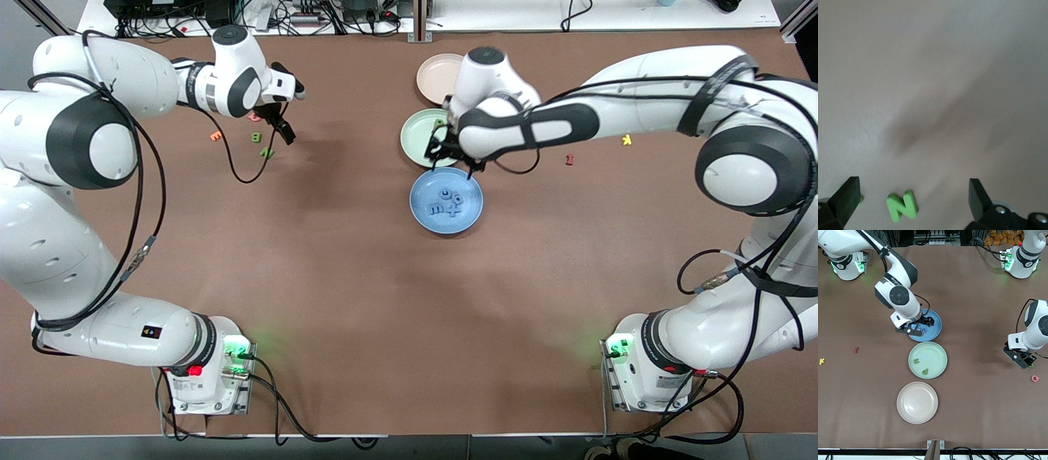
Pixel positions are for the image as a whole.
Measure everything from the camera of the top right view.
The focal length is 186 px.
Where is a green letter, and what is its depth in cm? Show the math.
Position in the image: (902, 206)
Edge pixels: (888, 209), (916, 203)
Apparent size = sqrt((916 - 888)**2 + (209 - 203)**2) = 29 px
Physical size ~ 3.2 cm
Distance = focal length * physical size / apparent size = 186 * 3.2 / 29 = 20.5 cm
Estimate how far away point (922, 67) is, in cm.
19.5
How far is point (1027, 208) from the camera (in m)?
0.216
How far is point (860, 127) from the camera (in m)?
0.208
